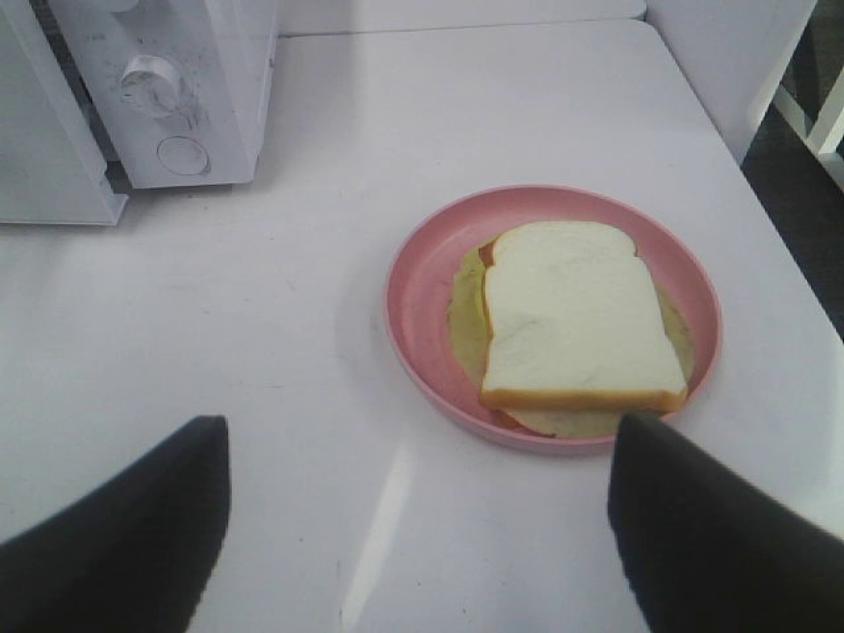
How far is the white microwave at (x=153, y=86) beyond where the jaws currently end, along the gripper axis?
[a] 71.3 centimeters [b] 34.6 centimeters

[b]

